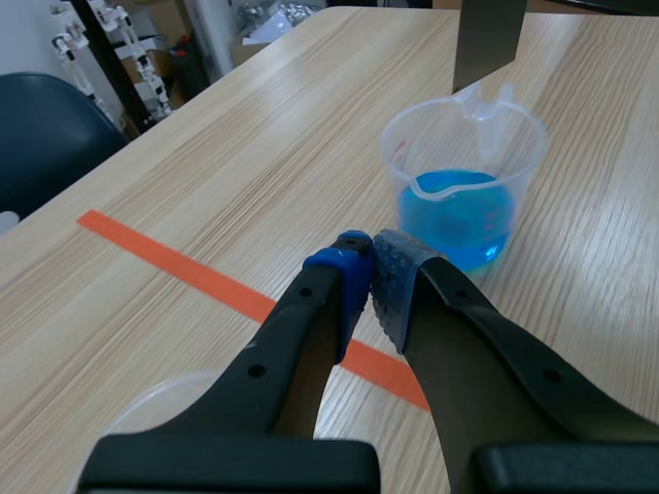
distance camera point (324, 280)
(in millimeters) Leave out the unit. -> 94
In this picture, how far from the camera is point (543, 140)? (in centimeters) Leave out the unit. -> 22.7
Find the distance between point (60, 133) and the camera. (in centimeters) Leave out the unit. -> 51.4
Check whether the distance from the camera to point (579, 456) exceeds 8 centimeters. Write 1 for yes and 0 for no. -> 0
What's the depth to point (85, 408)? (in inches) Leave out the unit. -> 10.0
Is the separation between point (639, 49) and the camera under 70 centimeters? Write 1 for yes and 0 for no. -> 1
